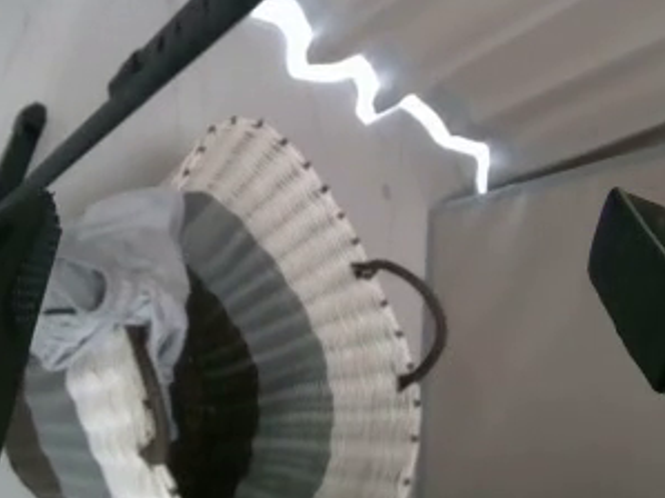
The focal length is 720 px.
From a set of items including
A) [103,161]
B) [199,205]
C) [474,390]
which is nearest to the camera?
[199,205]

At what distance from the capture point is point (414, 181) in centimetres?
162.5

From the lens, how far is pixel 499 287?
4.789 feet

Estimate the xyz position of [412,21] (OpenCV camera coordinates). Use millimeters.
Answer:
(151, -445, 1402)

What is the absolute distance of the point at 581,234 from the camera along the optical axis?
1.391 m

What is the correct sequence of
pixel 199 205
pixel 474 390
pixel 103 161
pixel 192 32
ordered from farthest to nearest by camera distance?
pixel 474 390 > pixel 103 161 > pixel 199 205 > pixel 192 32

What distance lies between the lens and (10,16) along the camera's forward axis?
1074 millimetres

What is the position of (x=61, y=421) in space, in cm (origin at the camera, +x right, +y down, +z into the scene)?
(-29.3, 18.5, 75.2)

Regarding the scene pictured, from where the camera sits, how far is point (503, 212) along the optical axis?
1.525m

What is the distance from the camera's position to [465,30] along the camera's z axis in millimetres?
1389

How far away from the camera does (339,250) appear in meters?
0.829

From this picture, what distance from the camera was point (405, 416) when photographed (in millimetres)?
808

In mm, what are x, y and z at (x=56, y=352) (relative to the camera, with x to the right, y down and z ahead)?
(-250, 93, 630)

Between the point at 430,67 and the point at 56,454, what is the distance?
1050 millimetres

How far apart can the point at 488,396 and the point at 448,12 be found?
0.727 metres

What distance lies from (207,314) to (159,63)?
1.649 feet

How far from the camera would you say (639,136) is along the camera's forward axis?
1520 mm

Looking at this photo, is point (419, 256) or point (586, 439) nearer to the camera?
point (586, 439)

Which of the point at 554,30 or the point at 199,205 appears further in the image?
the point at 554,30

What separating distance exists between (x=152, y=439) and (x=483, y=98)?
1.204 m

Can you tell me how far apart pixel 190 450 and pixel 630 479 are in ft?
2.247

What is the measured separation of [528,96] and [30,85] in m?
1.008
